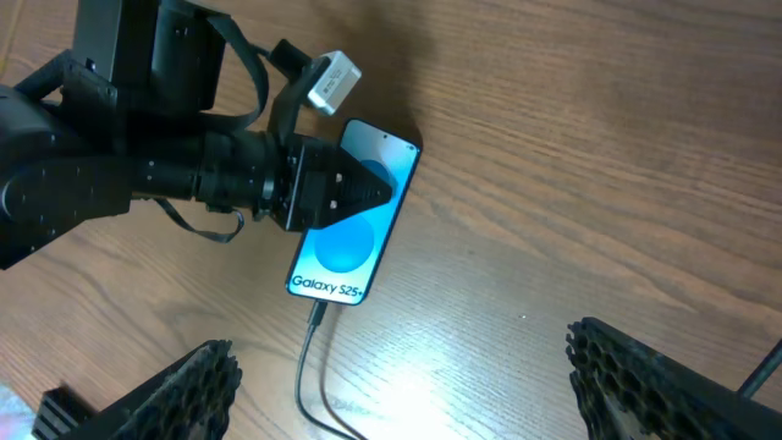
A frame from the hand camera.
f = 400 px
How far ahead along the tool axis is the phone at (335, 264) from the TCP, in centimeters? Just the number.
23.1

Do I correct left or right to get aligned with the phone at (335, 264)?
left

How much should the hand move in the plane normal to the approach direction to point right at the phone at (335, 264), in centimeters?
4.8 left, then 11.2 down

